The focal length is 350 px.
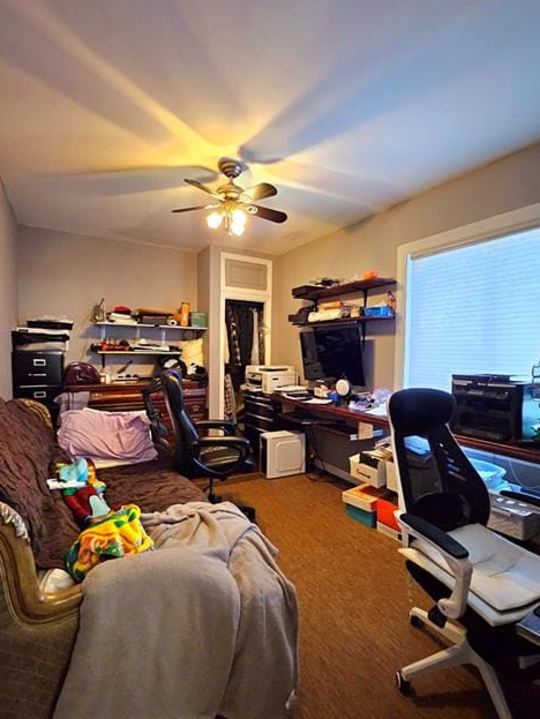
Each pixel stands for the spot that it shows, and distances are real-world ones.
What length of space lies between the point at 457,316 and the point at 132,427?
2.79m

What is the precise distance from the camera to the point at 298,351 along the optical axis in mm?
4360

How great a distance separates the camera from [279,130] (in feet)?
6.88

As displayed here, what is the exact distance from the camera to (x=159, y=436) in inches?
106

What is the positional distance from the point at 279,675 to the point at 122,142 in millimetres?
2820

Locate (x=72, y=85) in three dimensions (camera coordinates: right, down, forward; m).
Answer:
(-0.97, -1.34, 1.75)

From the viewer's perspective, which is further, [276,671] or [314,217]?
[314,217]

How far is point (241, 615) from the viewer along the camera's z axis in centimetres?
113

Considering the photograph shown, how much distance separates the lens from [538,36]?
57.7 inches

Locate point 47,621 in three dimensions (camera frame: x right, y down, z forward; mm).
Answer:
(-625, 740, 968)

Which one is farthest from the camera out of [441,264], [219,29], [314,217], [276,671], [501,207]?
[314,217]

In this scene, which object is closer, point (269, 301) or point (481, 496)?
point (481, 496)

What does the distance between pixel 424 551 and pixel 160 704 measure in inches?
40.9

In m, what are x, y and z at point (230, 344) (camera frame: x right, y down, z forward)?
(-0.53, -0.19, 4.63)

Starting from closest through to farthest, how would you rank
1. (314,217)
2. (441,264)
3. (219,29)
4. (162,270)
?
(219,29) < (441,264) < (314,217) < (162,270)

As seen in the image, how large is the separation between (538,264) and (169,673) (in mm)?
2851

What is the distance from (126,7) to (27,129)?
1171 mm

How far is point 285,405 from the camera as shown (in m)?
3.95

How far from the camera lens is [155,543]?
4.63ft

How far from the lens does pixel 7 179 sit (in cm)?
274

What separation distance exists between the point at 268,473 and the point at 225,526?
2126mm

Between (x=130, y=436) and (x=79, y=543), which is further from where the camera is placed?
(x=130, y=436)

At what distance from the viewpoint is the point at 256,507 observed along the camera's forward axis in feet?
9.67
